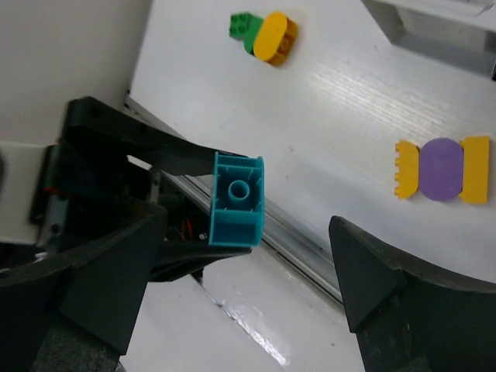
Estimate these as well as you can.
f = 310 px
Q1. If the purple brick near (x=442, y=169) slid into the yellow brick near (x=276, y=37), which way would the yellow brick near (x=276, y=37) get knocked from the camera's view, right or left?
A1. left

Q2. Cropping in from just one edge, from which edge, bottom or top, would the yellow brick near (x=276, y=37) survive longer than the purple brick near (x=442, y=169)?
A2. bottom

Q3. Pushing the purple brick near (x=442, y=169) in a straight line until it touches the yellow brick near (x=276, y=37): which way does the purple brick near (x=442, y=169) travel in the camera's view, right or left?
A3. left

Q4. If you spun the picture half a turn, which of the purple brick near (x=442, y=169) or the yellow brick near (x=276, y=37) would sit lower in the frame?
A4. the yellow brick

